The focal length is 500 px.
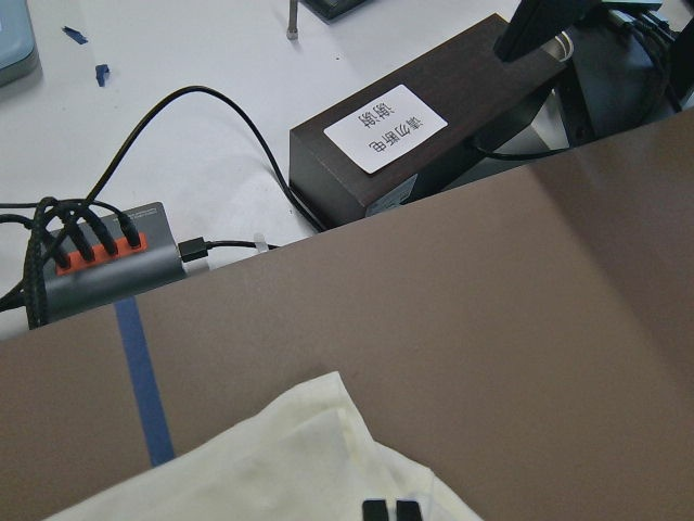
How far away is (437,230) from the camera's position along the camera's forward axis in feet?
0.94

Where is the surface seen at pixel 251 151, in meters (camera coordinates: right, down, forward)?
(-0.083, -0.091, 0.426)

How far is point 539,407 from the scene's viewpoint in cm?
24.5

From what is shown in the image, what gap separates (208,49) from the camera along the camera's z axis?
0.48 metres

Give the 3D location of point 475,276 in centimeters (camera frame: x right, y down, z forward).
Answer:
(7.0, 1.0, 27.5)

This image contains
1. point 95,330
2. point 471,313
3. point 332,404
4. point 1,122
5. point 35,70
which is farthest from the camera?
point 35,70

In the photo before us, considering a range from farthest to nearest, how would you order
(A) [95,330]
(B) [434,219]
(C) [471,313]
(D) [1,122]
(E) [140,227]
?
(D) [1,122] > (E) [140,227] > (B) [434,219] > (C) [471,313] > (A) [95,330]

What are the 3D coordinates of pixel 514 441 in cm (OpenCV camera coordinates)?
(7.8, 8.6, 23.7)

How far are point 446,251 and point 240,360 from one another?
126 millimetres

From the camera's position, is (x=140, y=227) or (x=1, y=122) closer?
(x=140, y=227)

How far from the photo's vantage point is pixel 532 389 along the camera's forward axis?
24.9cm

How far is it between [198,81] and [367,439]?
367 mm

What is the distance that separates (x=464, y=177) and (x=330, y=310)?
0.762 feet

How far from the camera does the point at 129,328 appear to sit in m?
0.24

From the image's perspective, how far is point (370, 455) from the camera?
8.33 inches

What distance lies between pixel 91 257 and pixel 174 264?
5.2cm

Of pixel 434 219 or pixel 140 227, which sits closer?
pixel 434 219

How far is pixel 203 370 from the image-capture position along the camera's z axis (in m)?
0.23

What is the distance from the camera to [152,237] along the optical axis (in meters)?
0.35

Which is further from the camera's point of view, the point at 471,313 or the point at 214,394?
the point at 471,313

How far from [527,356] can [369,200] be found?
142 mm

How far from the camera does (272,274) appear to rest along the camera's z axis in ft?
0.86

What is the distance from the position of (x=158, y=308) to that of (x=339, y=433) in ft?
0.36
